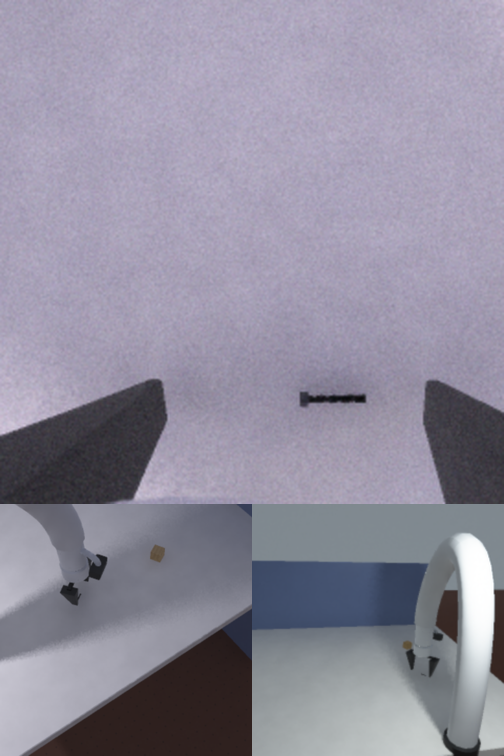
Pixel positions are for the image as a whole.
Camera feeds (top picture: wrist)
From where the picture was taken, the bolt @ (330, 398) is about 0.13 meters away.
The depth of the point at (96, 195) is 0.14 meters.
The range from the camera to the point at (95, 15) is 0.13 meters.
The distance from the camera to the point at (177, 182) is 0.13 meters.
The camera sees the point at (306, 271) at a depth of 0.13 meters.
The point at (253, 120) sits 0.13 meters from the camera.
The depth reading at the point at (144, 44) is 0.13 meters.
